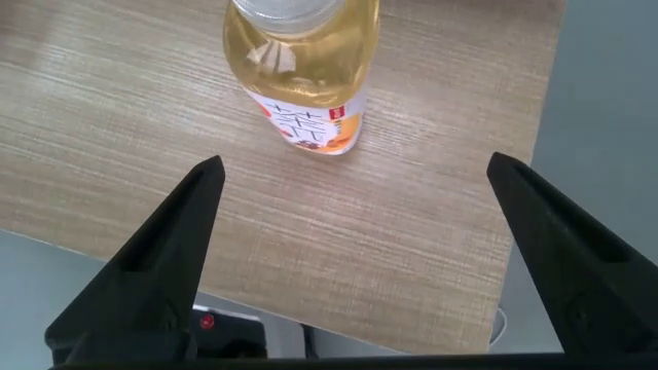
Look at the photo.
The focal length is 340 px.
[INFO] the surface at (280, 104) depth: 15 centimeters
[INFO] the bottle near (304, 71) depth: 13 centimeters
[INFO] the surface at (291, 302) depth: 24 centimeters
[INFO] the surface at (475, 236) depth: 24 centimeters
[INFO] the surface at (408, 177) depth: 25 centimeters
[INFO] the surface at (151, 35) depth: 27 centimeters
